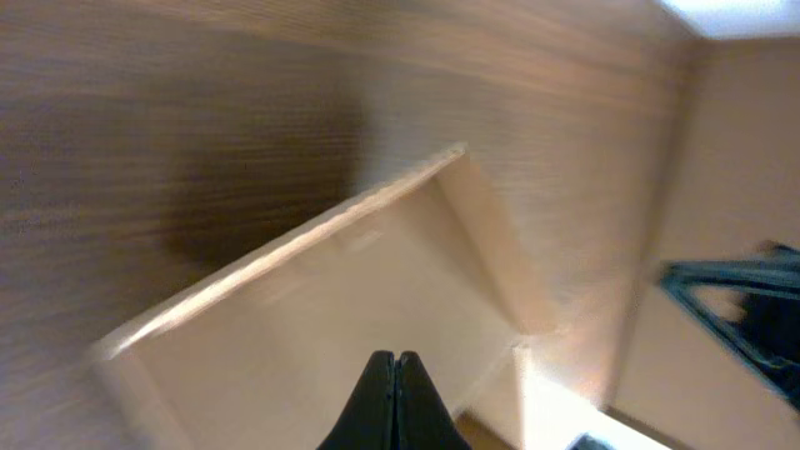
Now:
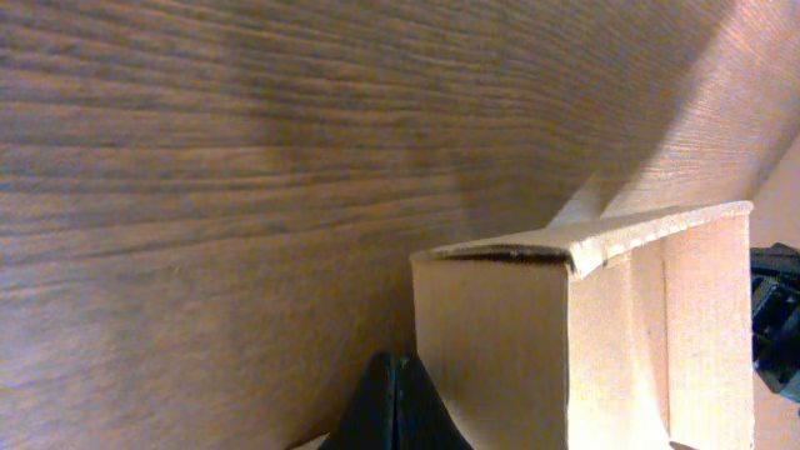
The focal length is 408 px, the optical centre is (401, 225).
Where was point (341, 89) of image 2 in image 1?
[236, 150]
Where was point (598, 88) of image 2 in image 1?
[418, 130]
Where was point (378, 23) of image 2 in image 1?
[249, 117]
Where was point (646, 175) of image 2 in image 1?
[505, 185]
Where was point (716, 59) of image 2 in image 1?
[526, 100]
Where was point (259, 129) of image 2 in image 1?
[195, 173]
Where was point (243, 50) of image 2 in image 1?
[183, 138]
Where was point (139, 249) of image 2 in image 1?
[142, 235]
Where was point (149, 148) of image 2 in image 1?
[144, 185]
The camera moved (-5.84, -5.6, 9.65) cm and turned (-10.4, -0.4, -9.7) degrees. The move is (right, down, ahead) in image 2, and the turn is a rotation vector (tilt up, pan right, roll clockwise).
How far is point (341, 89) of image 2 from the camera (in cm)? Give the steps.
Same point in image 1: (236, 150)
Lens distortion: small
Corrected for the turn = (236, 150) rotated by (10.4, 0.4, 9.7) degrees = (252, 42)
Shift in x = 252 − 341 = -89 px
Pixels from centre = 252 − 401 = -149 px
Depth = (focal length × move right − pixels from centre × move ahead) / shift = (408 × (-5.84) − (-149) × 9.65) / (-89) = (-2382.72 − (-1437.85)) / (-89) = -944.87 / (-89) = 10.6 cm
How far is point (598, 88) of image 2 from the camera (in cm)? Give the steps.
Same point in image 1: (418, 130)
Lens distortion: small
Corrected for the turn = (418, 130) rotated by (10.4, 0.4, 9.7) degrees = (445, 53)
Shift in x = 445 − 598 = -153 px
Pixels from centre = 445 − 401 = 44 px
Depth = (focal length × move right − pixels from centre × move ahead) / shift = (408 × (-5.84) − 44 × 9.65) / (-153) = (-2382.72 − 424.6) / (-153) = -2807.32 / (-153) = 18.3 cm
